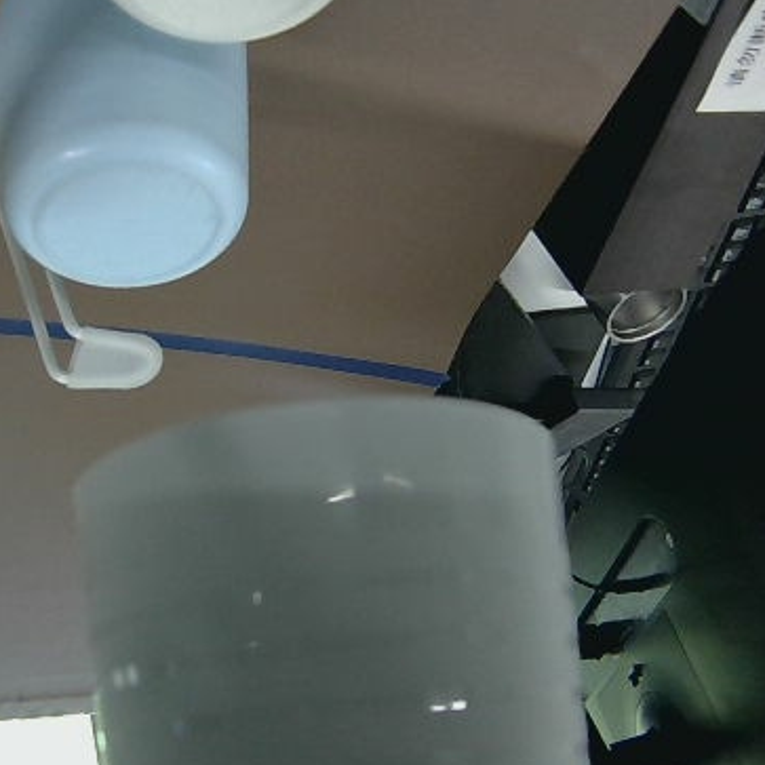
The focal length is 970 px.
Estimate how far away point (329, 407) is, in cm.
11.2
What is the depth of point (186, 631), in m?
0.110
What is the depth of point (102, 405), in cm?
50.7
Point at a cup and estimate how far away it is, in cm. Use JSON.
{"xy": [334, 618], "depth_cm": 10.5}
